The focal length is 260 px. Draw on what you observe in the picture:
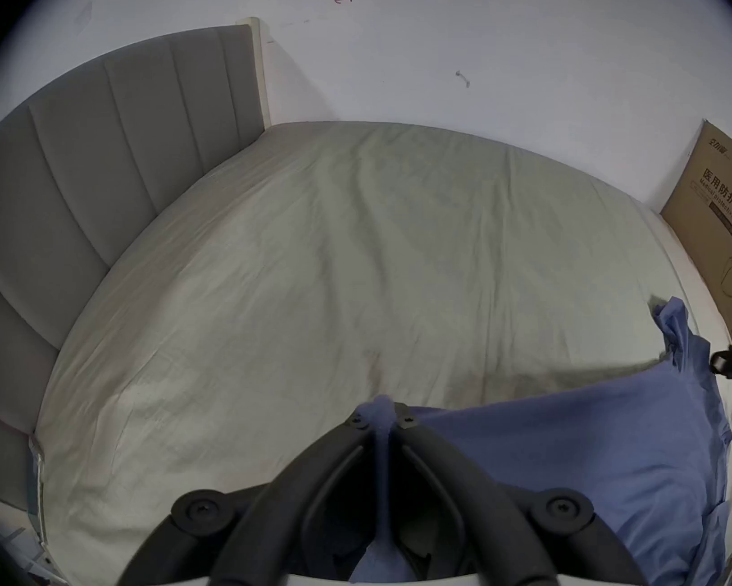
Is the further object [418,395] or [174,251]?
[174,251]

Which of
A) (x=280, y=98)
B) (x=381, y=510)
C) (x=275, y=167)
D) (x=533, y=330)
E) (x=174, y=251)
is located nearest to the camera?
(x=381, y=510)

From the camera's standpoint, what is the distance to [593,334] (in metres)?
0.211

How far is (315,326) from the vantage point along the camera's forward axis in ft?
0.736

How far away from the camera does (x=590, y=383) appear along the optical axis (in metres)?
0.177

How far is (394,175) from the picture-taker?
40.4 cm

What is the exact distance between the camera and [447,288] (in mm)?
250

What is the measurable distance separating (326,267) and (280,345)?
0.316 ft

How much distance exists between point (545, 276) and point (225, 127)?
0.728 metres

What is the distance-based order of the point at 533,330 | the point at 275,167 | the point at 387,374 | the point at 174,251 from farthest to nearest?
the point at 275,167 → the point at 174,251 → the point at 533,330 → the point at 387,374

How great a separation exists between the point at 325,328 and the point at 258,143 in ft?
1.960

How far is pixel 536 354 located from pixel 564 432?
0.079 meters

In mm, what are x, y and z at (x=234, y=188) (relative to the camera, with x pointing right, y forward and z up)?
(-236, 400, 188)

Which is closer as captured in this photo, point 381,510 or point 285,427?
point 381,510

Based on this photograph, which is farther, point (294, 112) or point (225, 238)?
point (294, 112)

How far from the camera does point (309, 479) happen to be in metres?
0.057

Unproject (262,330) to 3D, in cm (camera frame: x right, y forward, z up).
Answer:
(-9.5, 22.2, -3.4)

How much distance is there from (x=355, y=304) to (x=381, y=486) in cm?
17.0

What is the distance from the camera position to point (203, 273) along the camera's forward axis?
0.269 m

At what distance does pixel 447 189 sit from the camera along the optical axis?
0.378 m

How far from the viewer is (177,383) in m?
0.186

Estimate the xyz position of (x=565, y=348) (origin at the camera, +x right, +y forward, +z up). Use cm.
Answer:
(20.1, 20.3, -5.5)

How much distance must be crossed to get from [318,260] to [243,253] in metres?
0.099
